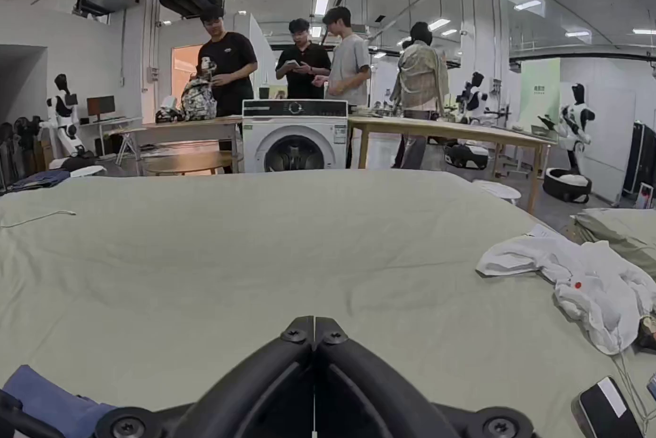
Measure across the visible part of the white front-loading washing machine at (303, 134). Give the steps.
True size ≈ 58.4 cm
Edge pixels: (242, 136), (347, 134)
Size in the image = √((347 - 242)² + (136 - 134)²) = 105 px
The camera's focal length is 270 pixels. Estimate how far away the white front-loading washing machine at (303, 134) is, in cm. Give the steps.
Depth = focal length × true size / size in the image = 270 × 58.4 / 105 = 150.2 cm
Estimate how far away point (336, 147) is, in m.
1.50
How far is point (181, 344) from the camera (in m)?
0.26
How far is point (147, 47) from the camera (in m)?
4.75
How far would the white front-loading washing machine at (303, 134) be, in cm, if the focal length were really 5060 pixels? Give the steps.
Depth = focal length × true size / size in the image = 5060 × 58.4 / 105 = 2814.3 cm
